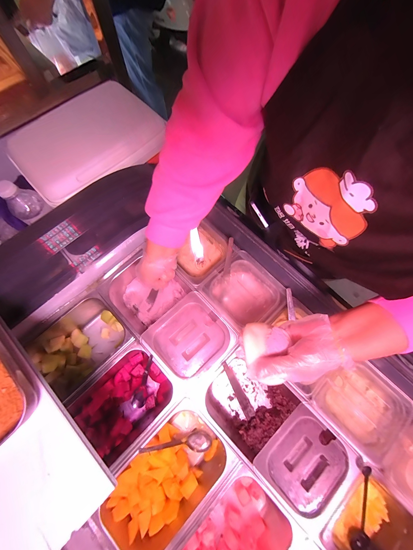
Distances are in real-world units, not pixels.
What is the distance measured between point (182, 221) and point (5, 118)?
47.7 cm

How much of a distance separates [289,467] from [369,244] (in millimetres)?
455

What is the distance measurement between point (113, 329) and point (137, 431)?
239 millimetres

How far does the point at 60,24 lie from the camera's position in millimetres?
1085

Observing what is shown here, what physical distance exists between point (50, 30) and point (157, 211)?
1112mm

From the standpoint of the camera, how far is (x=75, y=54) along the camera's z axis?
1.14 metres

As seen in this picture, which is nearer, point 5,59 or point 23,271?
point 23,271

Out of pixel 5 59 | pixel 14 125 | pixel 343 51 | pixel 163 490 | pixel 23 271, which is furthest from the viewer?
pixel 5 59

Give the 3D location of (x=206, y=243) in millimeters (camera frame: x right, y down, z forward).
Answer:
(0, -92, 604)

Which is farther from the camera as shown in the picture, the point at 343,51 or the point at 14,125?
the point at 14,125

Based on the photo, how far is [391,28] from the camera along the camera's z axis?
0.13 m

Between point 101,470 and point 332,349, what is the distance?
346 mm

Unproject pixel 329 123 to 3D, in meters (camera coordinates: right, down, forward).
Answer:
(0.113, -0.139, 0.193)

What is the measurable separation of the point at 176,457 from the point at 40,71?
4.113 ft

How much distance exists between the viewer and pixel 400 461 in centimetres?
40.4

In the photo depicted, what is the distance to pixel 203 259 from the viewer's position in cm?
59.7

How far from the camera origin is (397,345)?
0.909ft

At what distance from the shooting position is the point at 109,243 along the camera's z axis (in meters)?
0.47

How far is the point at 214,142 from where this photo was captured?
0.934 feet

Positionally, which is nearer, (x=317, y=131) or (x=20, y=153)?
(x=317, y=131)

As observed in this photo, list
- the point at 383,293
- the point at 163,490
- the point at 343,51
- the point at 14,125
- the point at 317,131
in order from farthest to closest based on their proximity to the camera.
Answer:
1. the point at 14,125
2. the point at 163,490
3. the point at 383,293
4. the point at 317,131
5. the point at 343,51

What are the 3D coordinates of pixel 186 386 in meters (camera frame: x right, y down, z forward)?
(-0.043, 0.238, 0.451)

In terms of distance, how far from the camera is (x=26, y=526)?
0.867 feet
